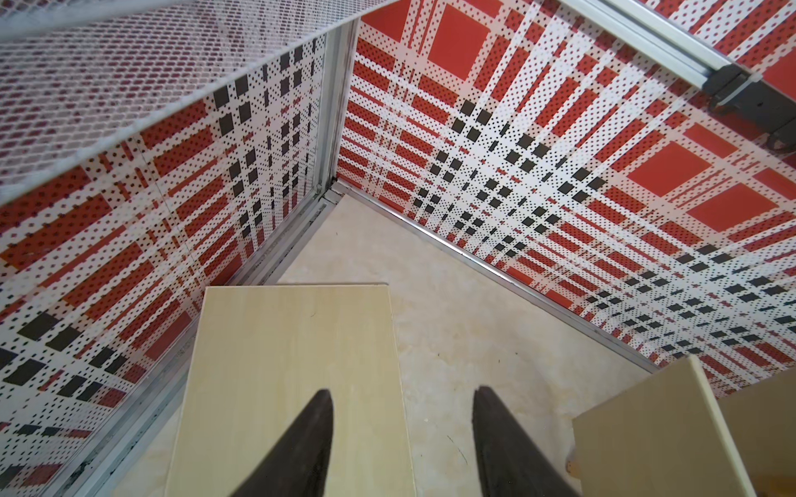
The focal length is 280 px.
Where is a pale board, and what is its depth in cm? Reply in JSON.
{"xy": [288, 340], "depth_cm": 43.9}
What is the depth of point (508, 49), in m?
0.386
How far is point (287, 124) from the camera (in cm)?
43.8
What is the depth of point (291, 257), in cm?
52.1
